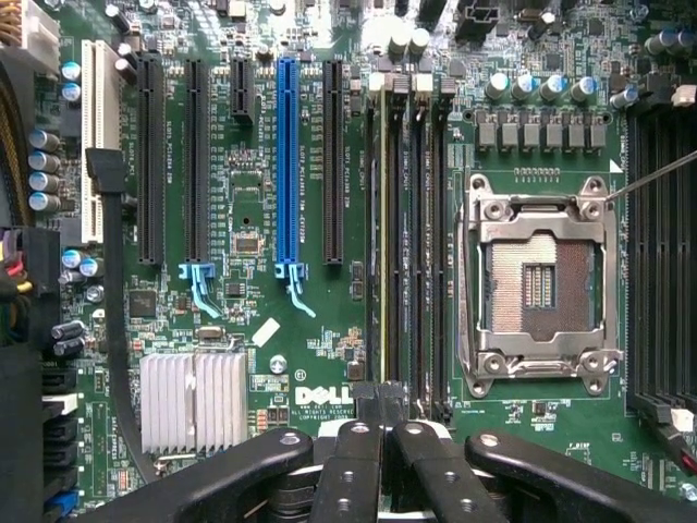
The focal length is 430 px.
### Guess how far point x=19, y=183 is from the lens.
0.185 metres.

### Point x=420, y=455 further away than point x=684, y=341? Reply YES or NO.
NO.

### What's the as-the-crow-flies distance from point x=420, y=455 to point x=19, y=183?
0.199 metres.

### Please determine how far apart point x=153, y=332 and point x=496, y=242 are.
0.162 metres.

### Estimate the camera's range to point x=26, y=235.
0.171 metres.

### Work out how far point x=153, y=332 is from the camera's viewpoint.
0.195 metres.

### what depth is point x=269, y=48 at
0.196 metres.

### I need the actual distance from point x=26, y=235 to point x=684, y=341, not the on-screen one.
0.295 metres.

